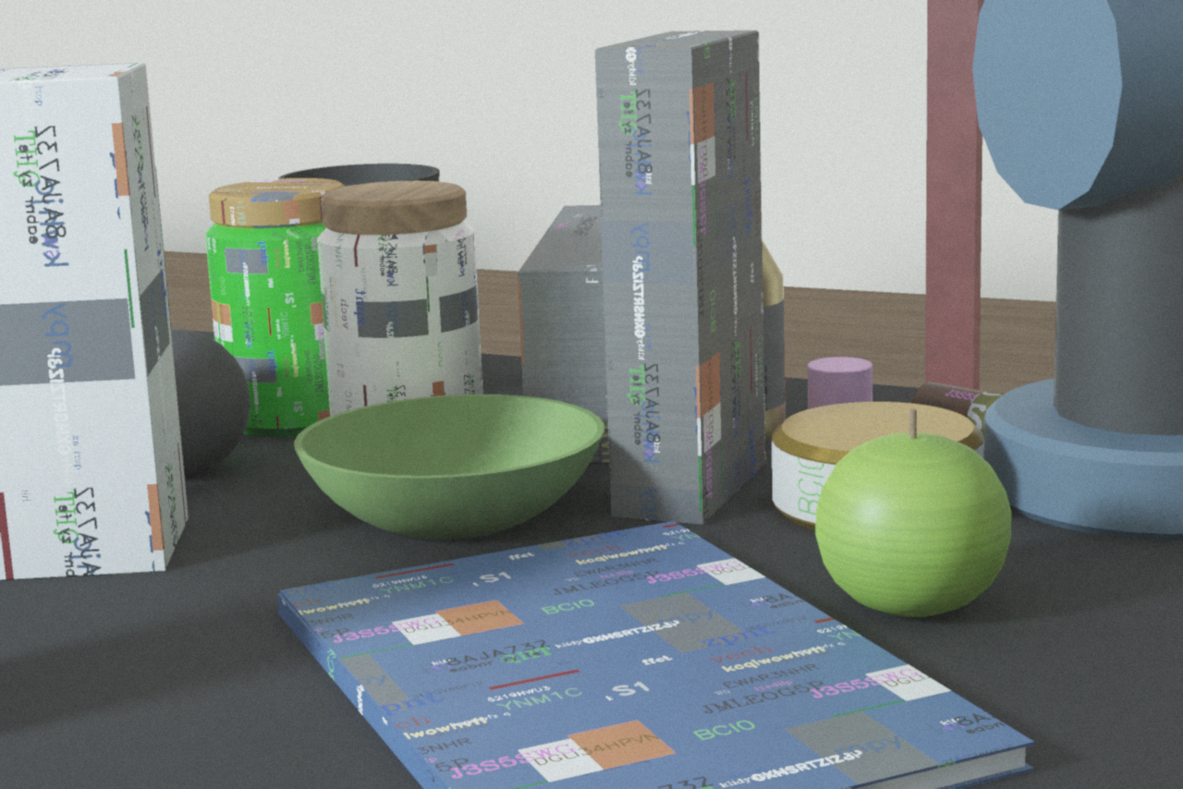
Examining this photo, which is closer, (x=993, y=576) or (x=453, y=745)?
(x=453, y=745)

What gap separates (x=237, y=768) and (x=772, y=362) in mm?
387

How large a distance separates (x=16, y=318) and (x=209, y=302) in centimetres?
505.7

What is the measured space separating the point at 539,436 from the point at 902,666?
266mm

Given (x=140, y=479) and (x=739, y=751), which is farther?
(x=140, y=479)

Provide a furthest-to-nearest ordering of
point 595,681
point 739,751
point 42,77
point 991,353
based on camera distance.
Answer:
point 991,353, point 42,77, point 595,681, point 739,751

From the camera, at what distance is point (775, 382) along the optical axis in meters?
0.893

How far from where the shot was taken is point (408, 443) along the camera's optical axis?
2.764 feet

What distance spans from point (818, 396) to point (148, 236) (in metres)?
0.330

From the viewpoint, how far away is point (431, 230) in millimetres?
852

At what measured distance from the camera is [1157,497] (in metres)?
0.735

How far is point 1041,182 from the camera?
751 mm

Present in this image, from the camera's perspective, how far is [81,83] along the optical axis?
702mm

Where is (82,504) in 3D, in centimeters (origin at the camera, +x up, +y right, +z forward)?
(-4.2, -19.4, 74.1)

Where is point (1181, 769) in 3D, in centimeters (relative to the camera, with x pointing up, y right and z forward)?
(-10.7, 16.8, 55.1)

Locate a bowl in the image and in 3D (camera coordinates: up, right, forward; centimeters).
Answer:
(450, 450), at (-2.4, -6.1, 84.5)

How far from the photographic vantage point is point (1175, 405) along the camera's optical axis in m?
0.753

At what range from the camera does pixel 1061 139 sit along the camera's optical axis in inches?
28.92
